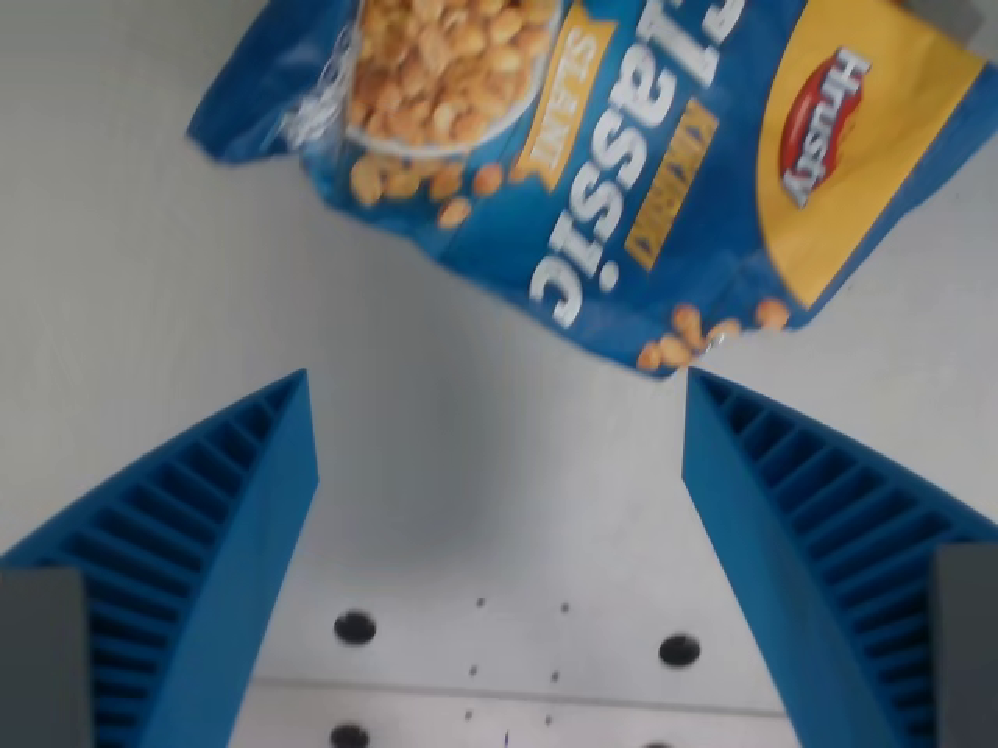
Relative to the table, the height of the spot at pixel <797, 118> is 1 in.
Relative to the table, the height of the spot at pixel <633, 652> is 0 in.
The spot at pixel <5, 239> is 0 in above the table.
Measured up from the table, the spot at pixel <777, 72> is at 1 in.
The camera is 13 in above the table.
